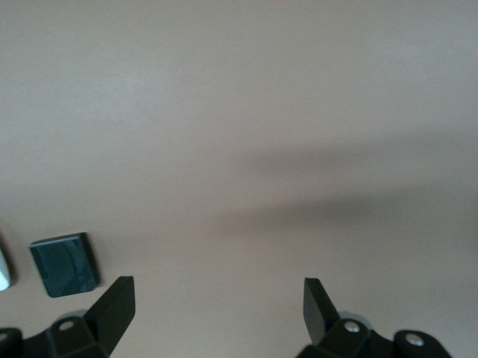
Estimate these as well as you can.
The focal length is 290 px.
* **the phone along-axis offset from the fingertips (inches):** 8.9
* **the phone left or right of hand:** left
